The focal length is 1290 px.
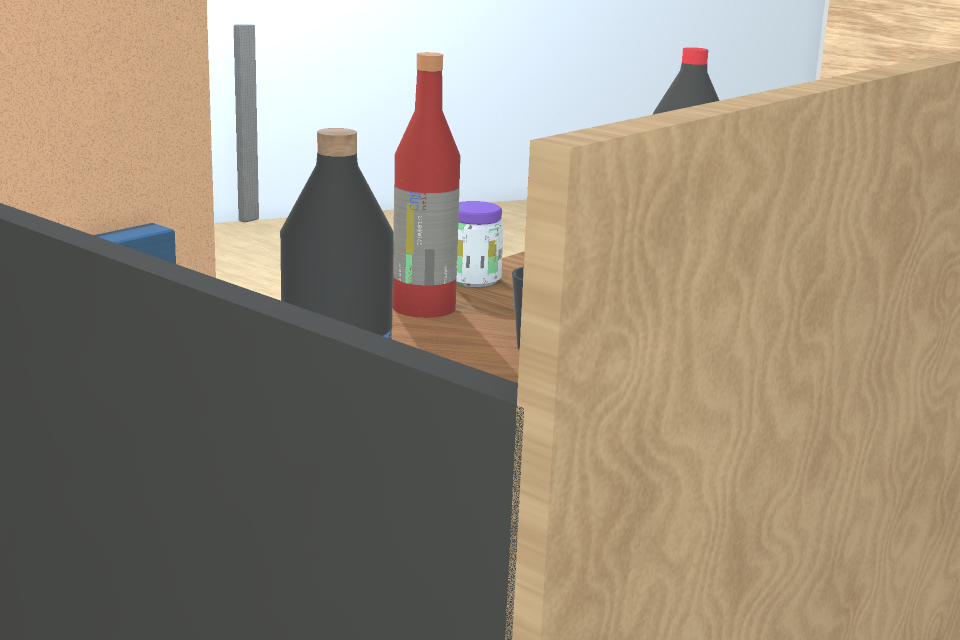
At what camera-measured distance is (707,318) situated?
62.2 cm

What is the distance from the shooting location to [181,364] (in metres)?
0.71

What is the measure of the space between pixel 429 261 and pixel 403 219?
57 millimetres

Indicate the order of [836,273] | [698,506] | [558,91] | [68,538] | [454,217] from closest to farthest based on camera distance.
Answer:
[698,506], [836,273], [68,538], [454,217], [558,91]

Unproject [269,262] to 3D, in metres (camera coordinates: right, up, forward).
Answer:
(-0.621, 0.170, 3.805)

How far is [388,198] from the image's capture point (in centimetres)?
441.8

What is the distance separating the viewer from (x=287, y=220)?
3.255ft

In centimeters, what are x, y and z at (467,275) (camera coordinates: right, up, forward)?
(-1.6, 5.6, 163.1)

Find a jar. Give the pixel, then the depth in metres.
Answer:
[479,244], 1.617 metres

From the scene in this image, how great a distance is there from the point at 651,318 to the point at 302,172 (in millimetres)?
3770

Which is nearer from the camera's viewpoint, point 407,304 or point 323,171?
point 323,171

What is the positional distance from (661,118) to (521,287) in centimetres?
81.7

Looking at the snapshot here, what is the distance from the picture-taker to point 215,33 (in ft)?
13.12

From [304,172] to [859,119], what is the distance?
144.42 inches

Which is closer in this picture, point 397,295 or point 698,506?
point 698,506

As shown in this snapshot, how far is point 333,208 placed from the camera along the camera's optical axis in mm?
969

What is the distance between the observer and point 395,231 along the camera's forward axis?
4.930 ft

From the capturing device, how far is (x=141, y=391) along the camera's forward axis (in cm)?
74.1
